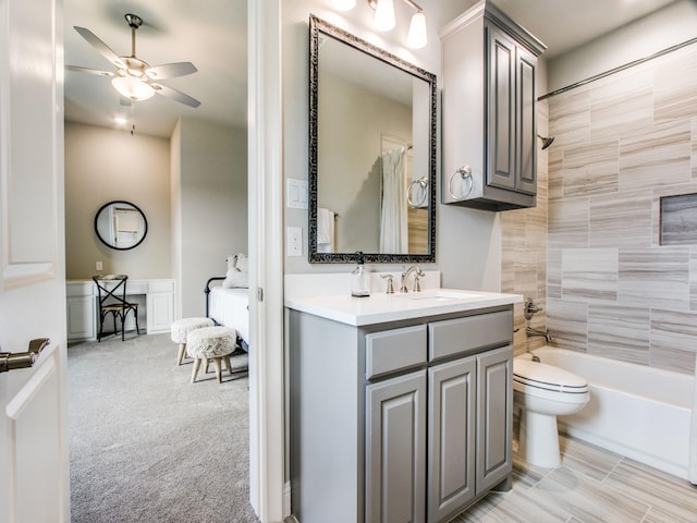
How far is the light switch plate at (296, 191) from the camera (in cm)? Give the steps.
Edge pixels: (296, 178), (296, 209)
Physical size ≈ 13.5 cm
Size in pixels = 209 - 178 = 31 px
Focal length ≈ 320 px
Distance from the camera = focal length · physical size / size in pixels = 320 · 13.5 / 31 = 139.4 cm
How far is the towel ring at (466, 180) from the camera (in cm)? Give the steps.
Edge pixels: (462, 165), (462, 199)
Physical size ≈ 18.9 cm
Size in pixels = 199 - 165 = 34 px
Distance from the camera = focal length · physical size / size in pixels = 320 · 18.9 / 34 = 177.9 cm
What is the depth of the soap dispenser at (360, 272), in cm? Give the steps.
Edge pixels: (360, 251), (360, 297)
Physical size ≈ 21.6 cm
Size in pixels = 297 - 251 = 46 px
Distance from the camera = focal length · physical size / size in pixels = 320 · 21.6 / 46 = 150.3 cm
